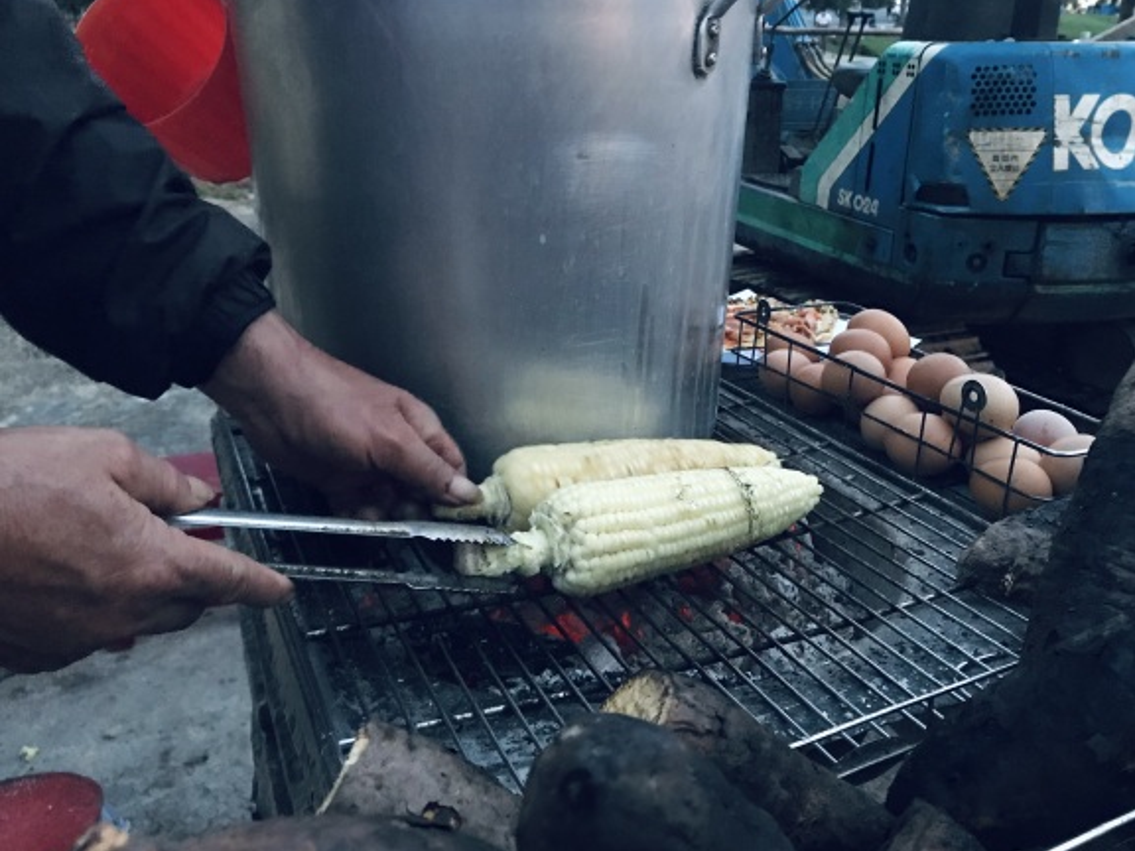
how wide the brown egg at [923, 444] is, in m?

0.043 m

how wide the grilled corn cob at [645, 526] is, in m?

0.051 m

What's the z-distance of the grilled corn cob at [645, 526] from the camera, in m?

0.754 m

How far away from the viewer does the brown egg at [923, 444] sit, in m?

0.929 m

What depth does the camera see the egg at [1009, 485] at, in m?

0.854 m

